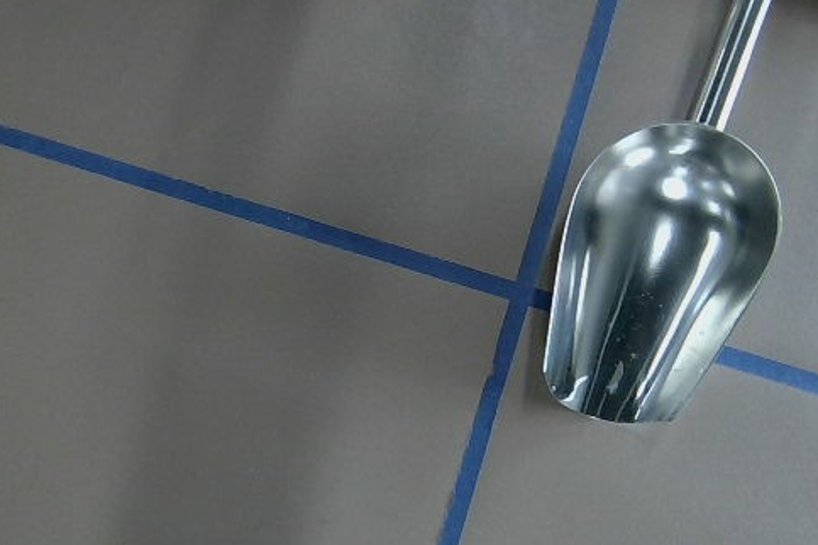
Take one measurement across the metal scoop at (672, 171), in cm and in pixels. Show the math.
Actual span ≈ 8.3 cm
Edge pixels: (615, 145), (780, 221)
Apparent span = sqrt((780 - 615)^2 + (221 - 145)^2) = 182 px
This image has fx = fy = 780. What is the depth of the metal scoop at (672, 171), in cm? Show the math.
Depth = focal length * actual span / apparent span = 780 * 8.3 / 182 = 35.6 cm
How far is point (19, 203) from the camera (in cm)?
40.4
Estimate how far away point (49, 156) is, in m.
0.407
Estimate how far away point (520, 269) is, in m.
0.403
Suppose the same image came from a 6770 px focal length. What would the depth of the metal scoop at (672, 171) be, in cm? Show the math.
Depth = focal length * actual span / apparent span = 6770 * 8.3 / 182 = 308.7 cm
